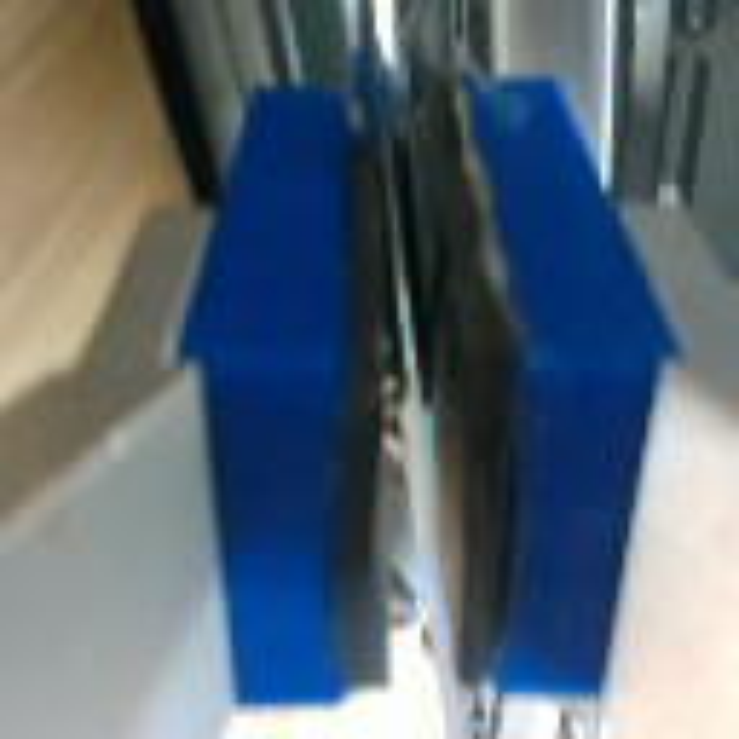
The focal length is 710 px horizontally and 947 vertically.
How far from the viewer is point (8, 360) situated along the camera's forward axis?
16.8 centimetres
